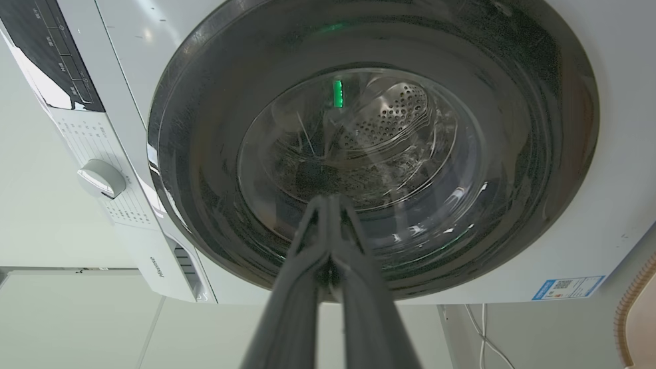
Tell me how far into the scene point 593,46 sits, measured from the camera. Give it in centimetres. Around 32.5 cm.
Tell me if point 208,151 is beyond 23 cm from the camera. Yes.
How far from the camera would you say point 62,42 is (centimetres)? That's 34.7 cm.
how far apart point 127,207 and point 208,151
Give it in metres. Roughly 0.209 m.
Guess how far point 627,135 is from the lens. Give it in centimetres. It's 39.4 cm away.
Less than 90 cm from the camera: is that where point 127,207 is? Yes.
